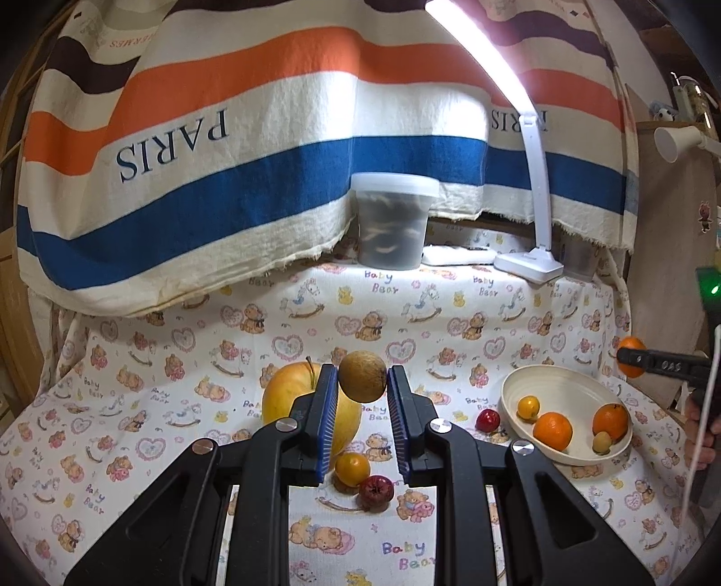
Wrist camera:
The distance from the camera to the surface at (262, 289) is 282mm.
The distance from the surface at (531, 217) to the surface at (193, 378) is 531mm.
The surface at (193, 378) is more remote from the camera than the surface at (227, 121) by 89mm.
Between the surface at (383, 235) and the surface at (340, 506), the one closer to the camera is the surface at (340, 506).
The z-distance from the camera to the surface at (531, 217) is 358mm.
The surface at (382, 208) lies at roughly 285mm from the camera.
